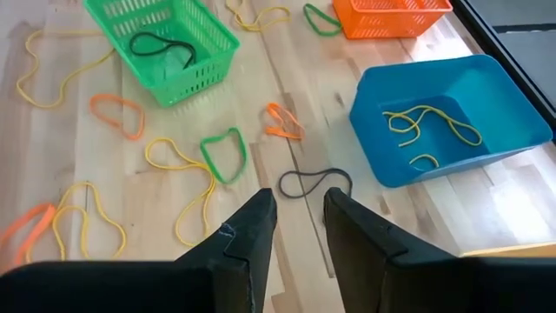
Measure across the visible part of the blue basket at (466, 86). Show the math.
Physical span ~ 19.2 cm
Edges: (356, 134), (521, 93)
Span in pixels = sqrt((521 - 356)**2 + (134 - 93)**2) = 170 px
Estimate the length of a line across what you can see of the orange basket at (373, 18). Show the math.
Physical span ~ 14.1 cm
Edges: (340, 19), (438, 19)
Span in pixels = 438 - 340 = 98 px
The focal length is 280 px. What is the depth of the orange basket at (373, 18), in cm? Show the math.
Distance = focal length * physical span / span in pixels = 280 * 14.1 / 98 = 40.3 cm
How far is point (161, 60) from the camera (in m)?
0.355
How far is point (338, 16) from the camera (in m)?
0.436
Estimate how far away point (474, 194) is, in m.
0.327
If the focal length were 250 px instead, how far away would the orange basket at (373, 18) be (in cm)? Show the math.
Distance = focal length * physical span / span in pixels = 250 * 14.1 / 98 = 36.0 cm
